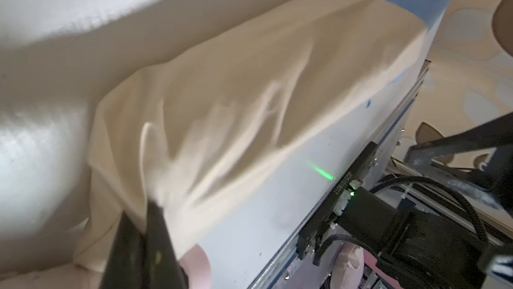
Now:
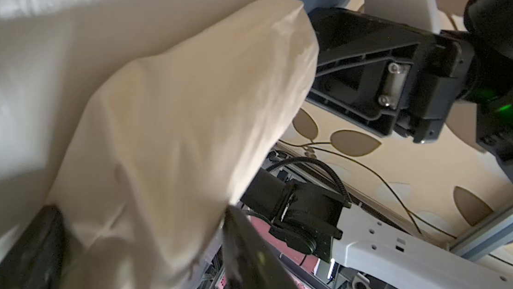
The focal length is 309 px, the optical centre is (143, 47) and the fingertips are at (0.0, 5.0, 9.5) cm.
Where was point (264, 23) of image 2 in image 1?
[306, 19]
